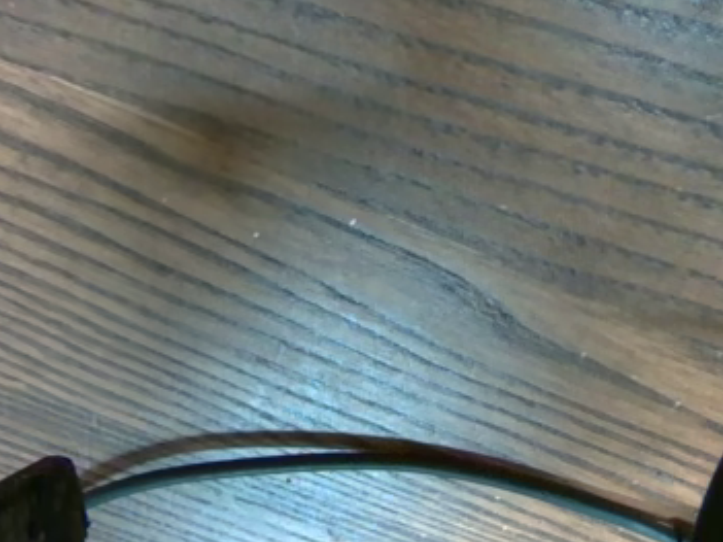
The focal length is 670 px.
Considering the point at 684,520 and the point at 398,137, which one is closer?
the point at 398,137

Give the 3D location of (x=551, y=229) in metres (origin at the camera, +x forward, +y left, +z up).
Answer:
(0.127, -0.037, 0.008)

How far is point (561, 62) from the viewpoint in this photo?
114mm

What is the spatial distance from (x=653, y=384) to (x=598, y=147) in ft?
0.175

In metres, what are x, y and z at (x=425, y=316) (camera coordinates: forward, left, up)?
(0.138, -0.013, -0.009)

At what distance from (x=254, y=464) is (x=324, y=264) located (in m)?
0.055

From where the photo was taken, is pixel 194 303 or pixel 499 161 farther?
pixel 194 303

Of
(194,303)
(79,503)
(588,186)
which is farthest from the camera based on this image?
(194,303)

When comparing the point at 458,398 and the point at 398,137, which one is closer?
the point at 398,137

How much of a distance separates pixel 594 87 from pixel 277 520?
0.401ft

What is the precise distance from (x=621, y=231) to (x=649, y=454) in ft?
0.177

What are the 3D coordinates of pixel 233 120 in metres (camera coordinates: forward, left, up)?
(0.126, 0.024, 0.028)

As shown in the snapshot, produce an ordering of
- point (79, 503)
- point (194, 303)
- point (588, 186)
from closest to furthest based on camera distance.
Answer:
point (79, 503) → point (588, 186) → point (194, 303)

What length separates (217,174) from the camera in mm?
131

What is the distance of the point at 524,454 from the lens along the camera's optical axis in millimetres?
149

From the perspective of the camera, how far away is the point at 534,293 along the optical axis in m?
0.133

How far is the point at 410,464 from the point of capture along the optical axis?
0.150 meters

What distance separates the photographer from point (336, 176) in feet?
0.420

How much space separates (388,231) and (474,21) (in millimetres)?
42

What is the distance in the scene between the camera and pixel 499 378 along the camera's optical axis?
0.142 metres

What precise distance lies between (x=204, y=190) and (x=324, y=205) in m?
0.023

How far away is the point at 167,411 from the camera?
0.156 metres

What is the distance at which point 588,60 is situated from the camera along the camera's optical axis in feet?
0.372
